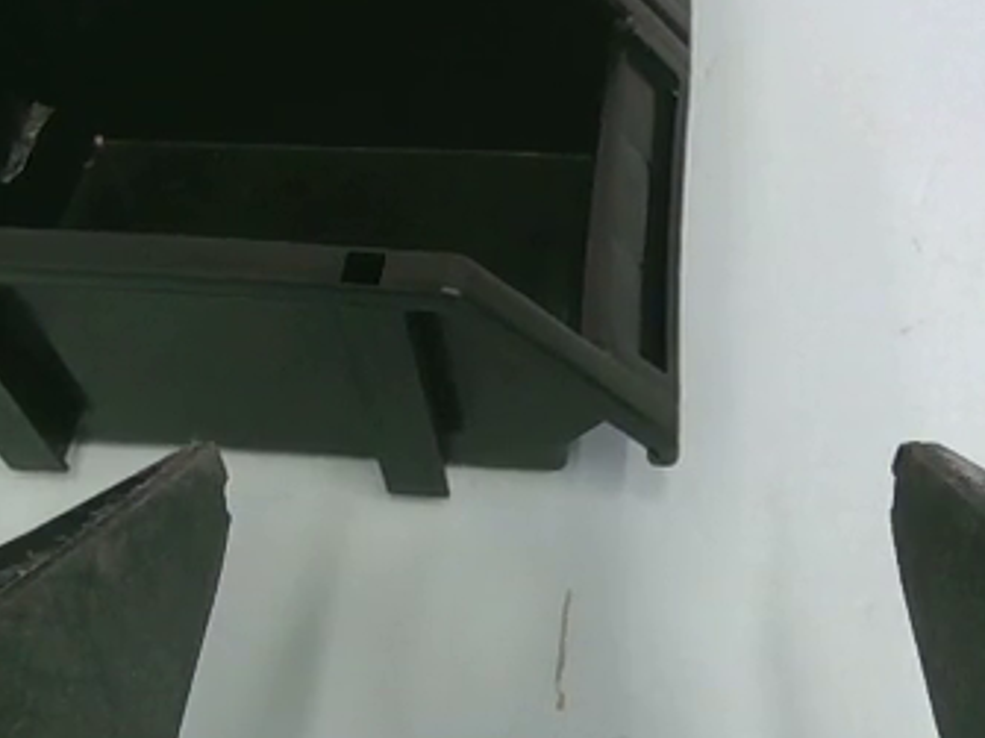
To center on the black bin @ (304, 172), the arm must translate left.
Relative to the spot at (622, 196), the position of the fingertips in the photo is lower.
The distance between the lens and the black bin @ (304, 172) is 32.2 cm.
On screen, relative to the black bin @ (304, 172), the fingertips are lower.
